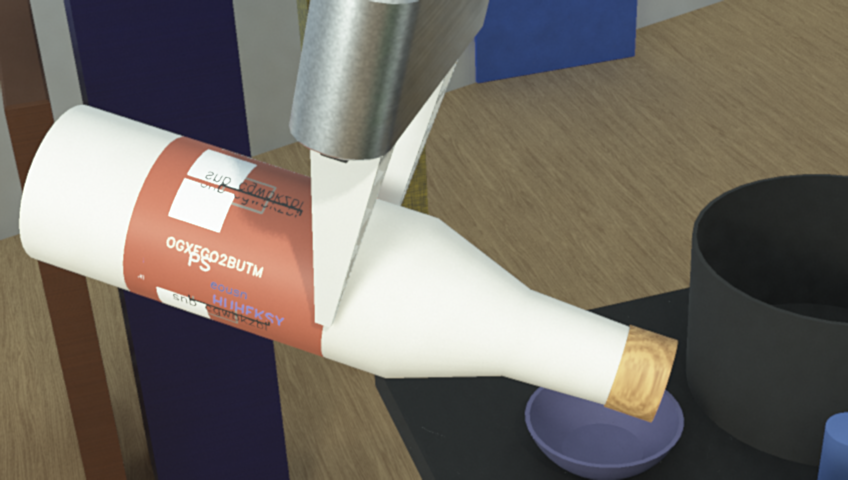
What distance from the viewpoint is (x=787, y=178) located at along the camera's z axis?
0.97 metres

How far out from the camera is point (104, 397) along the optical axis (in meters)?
1.85

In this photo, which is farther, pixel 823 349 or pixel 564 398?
pixel 564 398

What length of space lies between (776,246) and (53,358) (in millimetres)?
1953

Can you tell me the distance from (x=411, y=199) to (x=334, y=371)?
0.43 meters

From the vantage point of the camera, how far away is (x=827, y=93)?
3.58 meters

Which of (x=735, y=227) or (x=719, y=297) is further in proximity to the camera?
(x=735, y=227)

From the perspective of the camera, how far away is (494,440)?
899 mm

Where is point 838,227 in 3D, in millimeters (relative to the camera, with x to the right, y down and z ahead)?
(312, -9, 984)

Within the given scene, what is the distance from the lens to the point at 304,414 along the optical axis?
2457mm

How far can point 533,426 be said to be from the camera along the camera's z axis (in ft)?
2.85

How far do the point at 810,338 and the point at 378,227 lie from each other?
45.2 cm

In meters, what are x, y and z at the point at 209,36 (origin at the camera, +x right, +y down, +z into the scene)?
(-0.282, -0.267, 1.718)

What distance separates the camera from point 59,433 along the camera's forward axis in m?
2.44

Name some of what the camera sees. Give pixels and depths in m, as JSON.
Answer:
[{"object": "bottle", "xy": [262, 267], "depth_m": 0.445}]

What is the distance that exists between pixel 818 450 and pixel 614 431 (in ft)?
0.44

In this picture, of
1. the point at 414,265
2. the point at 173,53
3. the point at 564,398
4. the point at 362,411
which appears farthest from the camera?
the point at 362,411

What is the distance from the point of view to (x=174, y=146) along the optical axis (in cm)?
46.5
